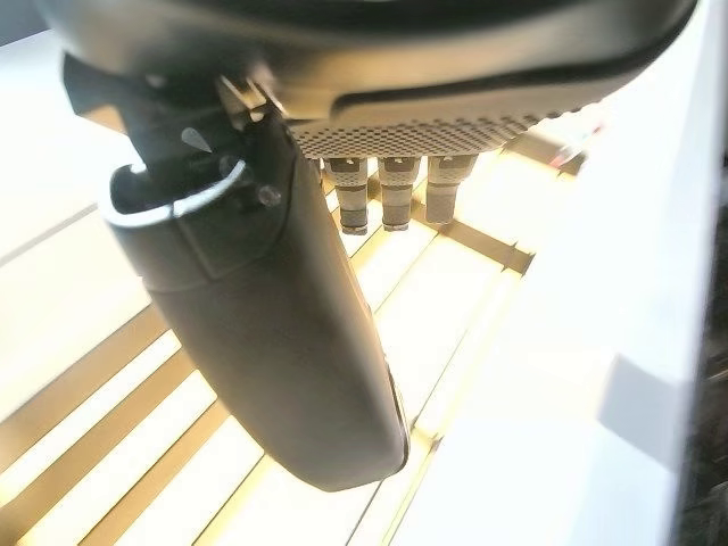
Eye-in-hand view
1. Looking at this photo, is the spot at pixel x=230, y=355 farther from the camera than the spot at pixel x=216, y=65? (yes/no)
yes
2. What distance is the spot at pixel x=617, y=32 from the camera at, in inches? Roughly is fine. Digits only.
2
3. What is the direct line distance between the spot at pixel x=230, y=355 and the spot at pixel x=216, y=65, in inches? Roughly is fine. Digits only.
2
